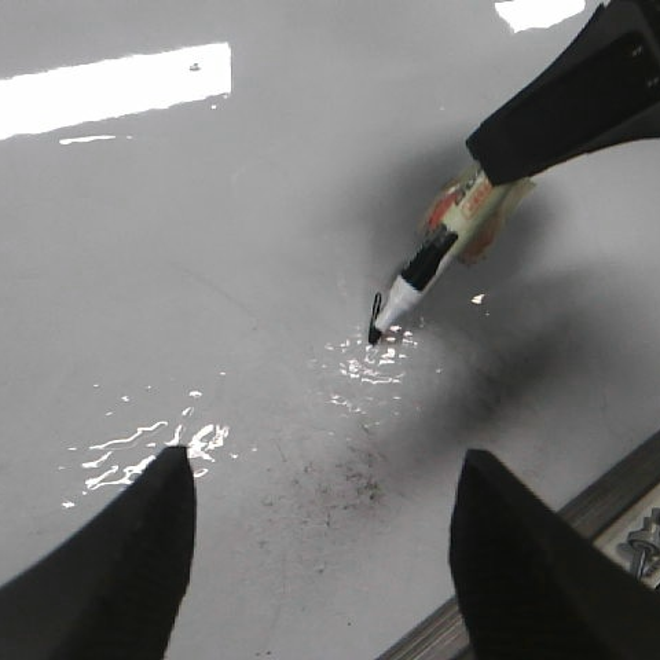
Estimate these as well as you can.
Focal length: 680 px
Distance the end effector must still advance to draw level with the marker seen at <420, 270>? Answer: The axial distance from the jaws to the marker seen at <420, 270> is 0.168 meters.
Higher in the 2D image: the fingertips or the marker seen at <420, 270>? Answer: In the 2D image, the marker seen at <420, 270> appears higher than the fingertips.
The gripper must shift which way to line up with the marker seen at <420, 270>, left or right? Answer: With the gripper as reference, the marker seen at <420, 270> sits to the right.
